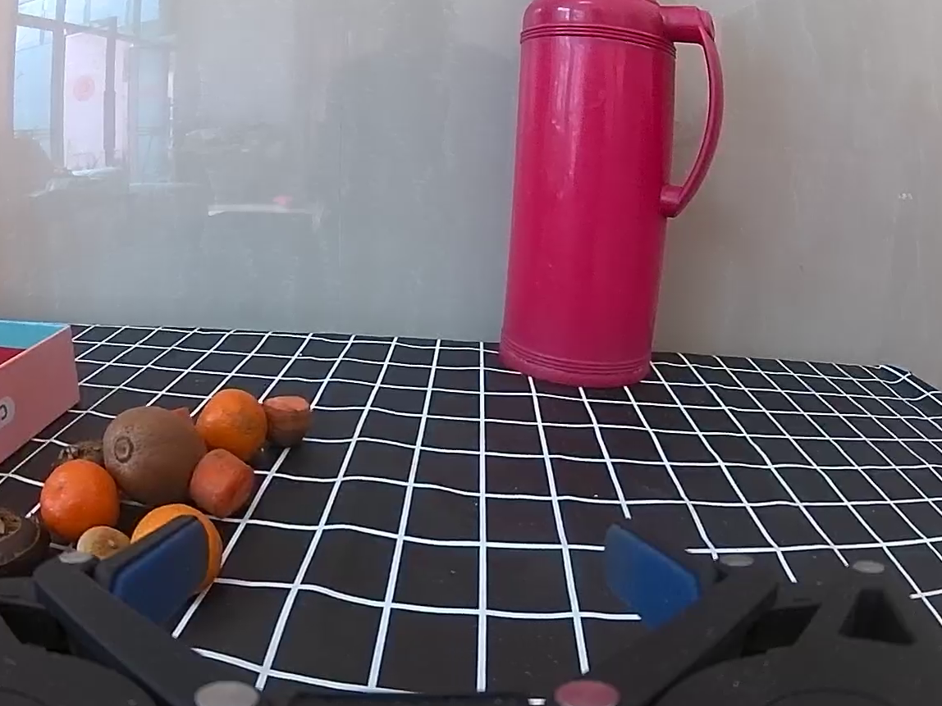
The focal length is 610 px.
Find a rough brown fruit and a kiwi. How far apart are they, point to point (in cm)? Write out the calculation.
Rough brown fruit: pixel (220, 481), depth ≈ 26.5 cm
Kiwi: pixel (152, 448), depth ≈ 25.4 cm
Offset across the image ≈ 3.3 cm
Depth offset = 26.5 - 25.4 = 1.1 cm
Total distance = sqrt(offset across the image^2 + depth offset^2) = sqrt(3.3^2 + 1.1^2) = 3.5 cm
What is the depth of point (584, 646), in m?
0.21
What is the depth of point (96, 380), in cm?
42.5
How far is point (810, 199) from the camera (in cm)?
48.8
